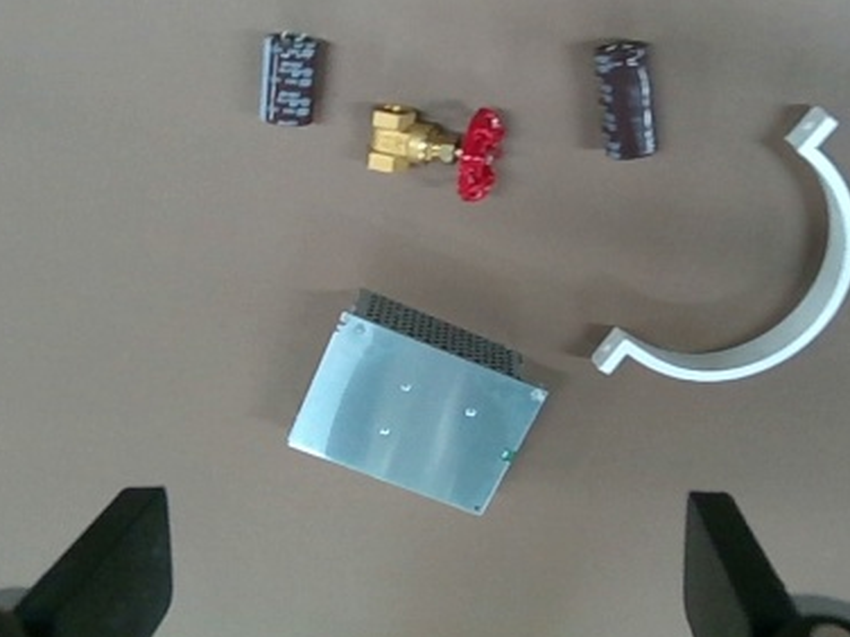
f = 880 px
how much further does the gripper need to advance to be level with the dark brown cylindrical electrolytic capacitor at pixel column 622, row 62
31.6 cm forward.
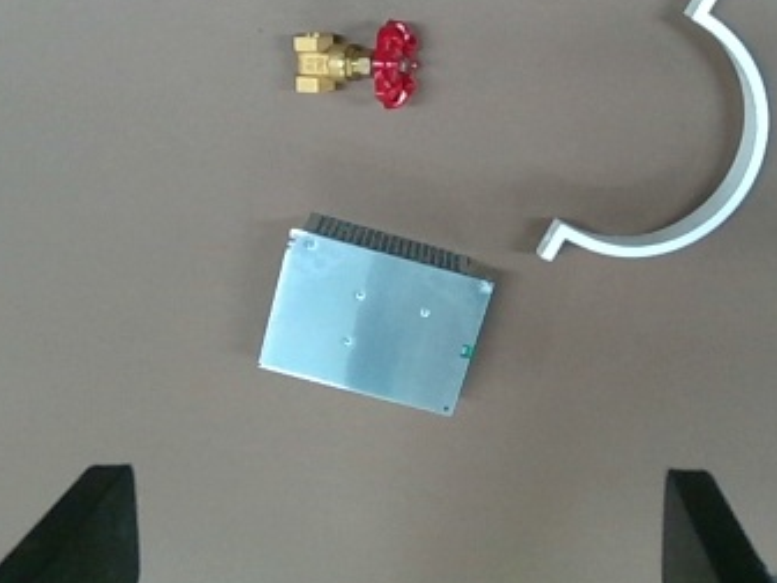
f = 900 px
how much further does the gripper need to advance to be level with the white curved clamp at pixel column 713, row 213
39.6 cm forward.
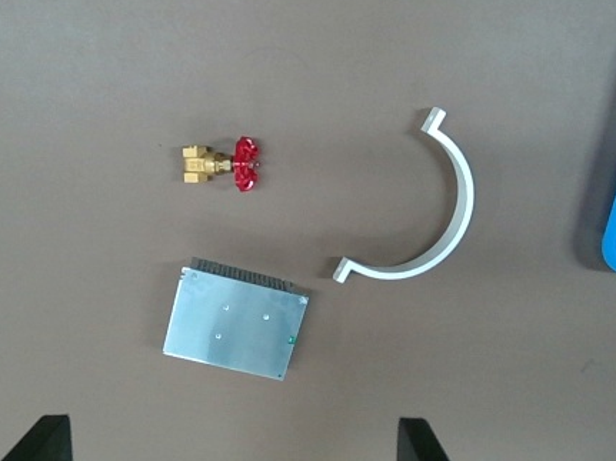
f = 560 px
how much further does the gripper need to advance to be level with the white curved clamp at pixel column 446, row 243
40.6 cm forward.
